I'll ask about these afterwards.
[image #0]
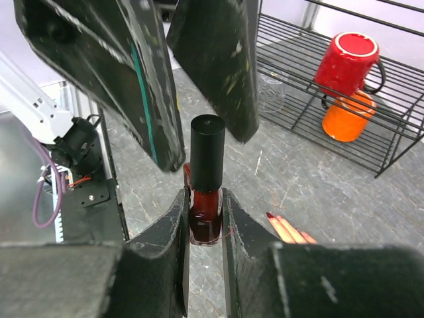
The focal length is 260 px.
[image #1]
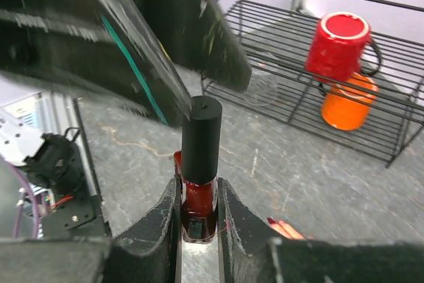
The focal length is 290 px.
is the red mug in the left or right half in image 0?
Right.
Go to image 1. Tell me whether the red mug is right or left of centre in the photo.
Right.
